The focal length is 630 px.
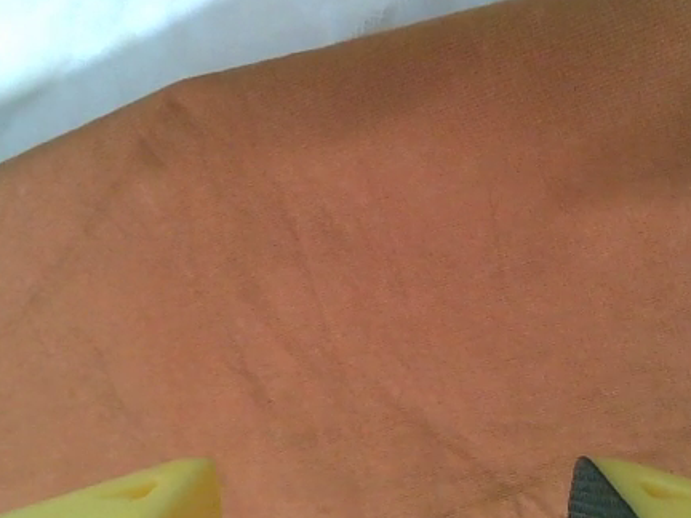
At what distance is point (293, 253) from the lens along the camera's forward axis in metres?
0.161

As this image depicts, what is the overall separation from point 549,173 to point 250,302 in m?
0.083

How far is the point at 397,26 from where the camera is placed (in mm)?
138

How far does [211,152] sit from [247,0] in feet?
0.122

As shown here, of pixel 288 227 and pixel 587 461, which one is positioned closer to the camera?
pixel 587 461

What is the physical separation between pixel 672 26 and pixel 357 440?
0.417 feet

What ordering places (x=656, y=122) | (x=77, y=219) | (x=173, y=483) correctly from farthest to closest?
(x=77, y=219) > (x=656, y=122) > (x=173, y=483)

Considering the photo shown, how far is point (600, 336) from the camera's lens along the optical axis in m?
0.147

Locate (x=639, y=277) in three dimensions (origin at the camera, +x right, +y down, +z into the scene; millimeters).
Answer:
(68, 4, 141)

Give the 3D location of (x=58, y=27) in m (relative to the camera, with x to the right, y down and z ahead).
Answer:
(-0.071, -0.057, 0.160)

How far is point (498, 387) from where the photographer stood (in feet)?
0.519

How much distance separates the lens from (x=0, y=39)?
0.165 metres

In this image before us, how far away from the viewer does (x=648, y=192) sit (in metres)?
0.134

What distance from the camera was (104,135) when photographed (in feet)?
0.541

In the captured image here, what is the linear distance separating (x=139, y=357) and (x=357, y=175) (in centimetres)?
8.4

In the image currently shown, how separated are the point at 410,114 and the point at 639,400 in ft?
0.292

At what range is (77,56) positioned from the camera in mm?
161

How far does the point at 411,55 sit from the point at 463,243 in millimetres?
45

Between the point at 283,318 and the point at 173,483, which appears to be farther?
the point at 283,318

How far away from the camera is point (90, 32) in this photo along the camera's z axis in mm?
158

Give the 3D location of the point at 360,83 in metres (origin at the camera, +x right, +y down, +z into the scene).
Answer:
(0.004, -0.040, 0.144)

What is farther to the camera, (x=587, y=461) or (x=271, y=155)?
(x=271, y=155)

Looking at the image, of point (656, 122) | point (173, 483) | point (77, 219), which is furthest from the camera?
point (77, 219)
